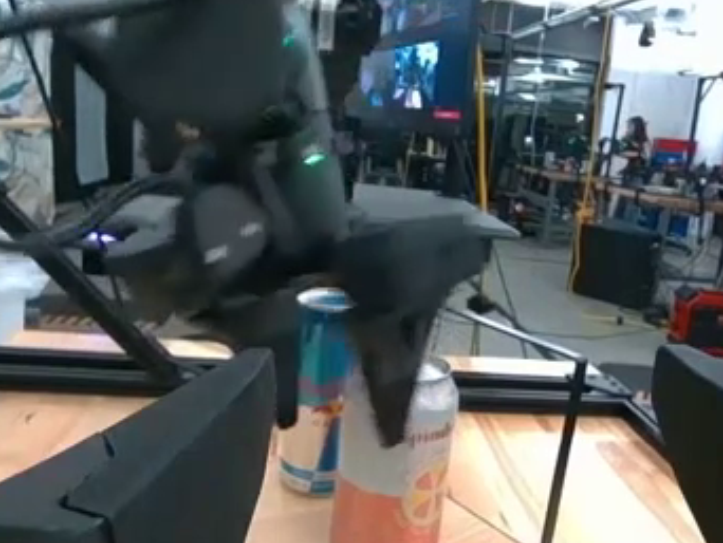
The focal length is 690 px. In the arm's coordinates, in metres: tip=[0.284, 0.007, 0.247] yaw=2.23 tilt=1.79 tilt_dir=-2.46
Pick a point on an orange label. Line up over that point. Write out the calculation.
Orange label: at (392, 472)
Going straight down, the gripper lands: below the picture
Offset right in the picture ≈ -0.002 m
Offset up in the picture ≈ 0.258 m
Picture right, in the arm's axes = (cos(yaw), sin(yaw)) = (cos(2.23), sin(2.23)) = (-0.612, 0.790)
Picture up, in the arm's axes = (-sin(yaw), cos(yaw)) = (-0.790, -0.612)
Move = offset right × picture right + offset up × picture up = -0.002 × (-0.612, 0.790) + 0.258 × (-0.790, -0.612) = (-0.203, -0.159) m
Target = tip + move = (0.284, 0.007) + (-0.203, -0.159) = (0.081, -0.152) m
Distance to move = √((-0.203)² + (-0.159)²) = 0.258 m
Lined up before the move (within 0.02 m)? 0.258 ≥ 0.02, so no
